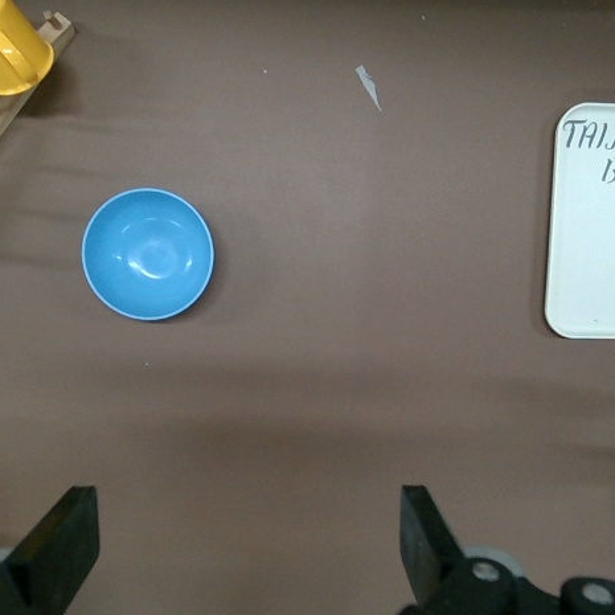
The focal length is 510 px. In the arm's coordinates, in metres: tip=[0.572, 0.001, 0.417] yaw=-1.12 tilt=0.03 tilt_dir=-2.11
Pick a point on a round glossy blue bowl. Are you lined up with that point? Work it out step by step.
Round glossy blue bowl: at (148, 247)
Where the gripper would land: (269, 317)
Error right in the picture ≈ -0.130 m
Error up in the picture ≈ 0.082 m
Picture right, in the arm's axes = (cos(yaw), sin(yaw)) = (cos(-1.12), sin(-1.12)) = (0.436, -0.900)
Picture up, in the arm's axes = (-sin(yaw), cos(yaw)) = (0.900, 0.436)
Move = error right * picture right + error up * picture up = -0.130 * (0.436, -0.900) + 0.082 * (0.900, 0.436) = (0.017, 0.153) m
Target = tip + move = (0.572, 0.001) + (0.017, 0.153) = (0.589, 0.154) m
Distance to move = sqrt(0.017^2 + 0.153^2) = 0.154 m
Lined up (within 0.02 m)? 0.154 >= 0.02, so no
